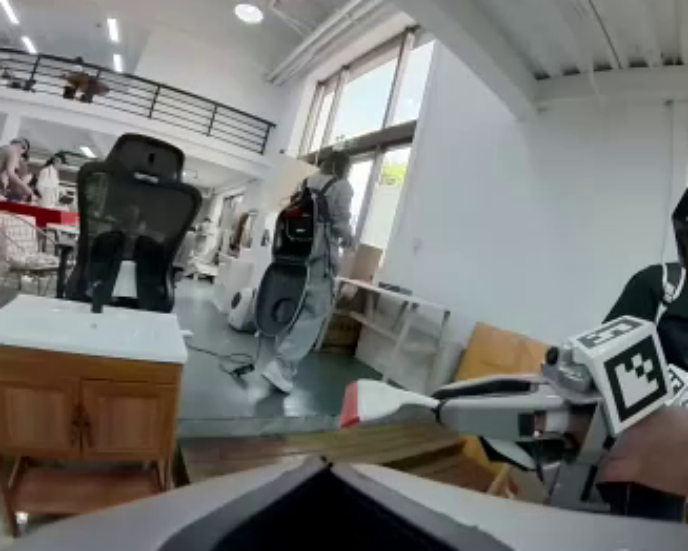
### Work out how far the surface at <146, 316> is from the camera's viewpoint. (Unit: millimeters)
about 1059 millimeters

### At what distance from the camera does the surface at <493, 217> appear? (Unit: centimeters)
about 238.8 centimeters

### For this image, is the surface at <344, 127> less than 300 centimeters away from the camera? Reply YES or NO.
NO

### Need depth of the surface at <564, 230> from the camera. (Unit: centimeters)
about 193.4 centimeters

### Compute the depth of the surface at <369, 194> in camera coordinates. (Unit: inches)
about 163.2 inches

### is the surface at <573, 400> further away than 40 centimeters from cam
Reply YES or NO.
NO

